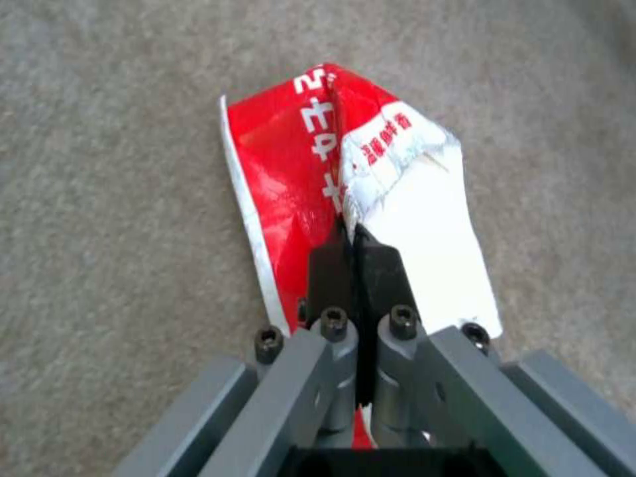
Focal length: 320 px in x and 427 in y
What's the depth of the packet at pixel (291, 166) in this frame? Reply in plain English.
In this image, the depth of the packet at pixel (291, 166) is roughly 153 millimeters.
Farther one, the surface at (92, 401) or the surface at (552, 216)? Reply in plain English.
Comparing the surface at (552, 216) and the surface at (92, 401), the more distant object is the surface at (552, 216).
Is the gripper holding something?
Yes, its black fingertips are pinching a crumpled wrapper.
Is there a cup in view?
No, there's no cup.
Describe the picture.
A grey and black gripper pinches a crumpled red and white packet with white Japanese lettering above a plain grey-brown surface.
